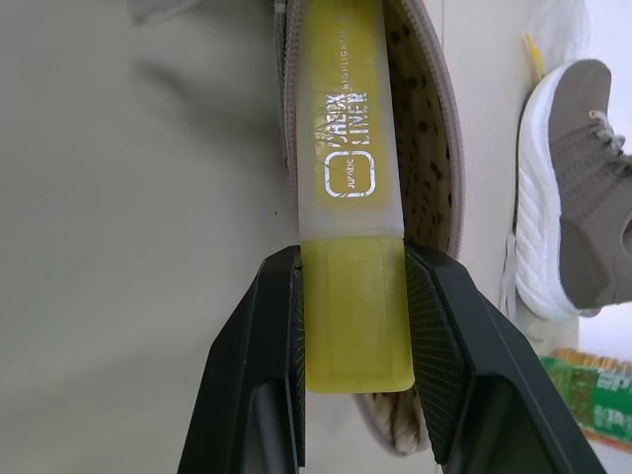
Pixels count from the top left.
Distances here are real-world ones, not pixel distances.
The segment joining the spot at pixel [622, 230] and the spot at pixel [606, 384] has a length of 5.4 in.
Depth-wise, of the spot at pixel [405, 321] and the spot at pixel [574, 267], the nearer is the spot at pixel [405, 321].
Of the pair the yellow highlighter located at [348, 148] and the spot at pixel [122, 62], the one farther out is the spot at pixel [122, 62].
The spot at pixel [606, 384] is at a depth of 13.4 in.
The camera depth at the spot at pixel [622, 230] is 12.5 in.
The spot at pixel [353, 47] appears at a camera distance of 3.9 in.
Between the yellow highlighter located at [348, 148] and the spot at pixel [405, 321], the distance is 1.7 in.
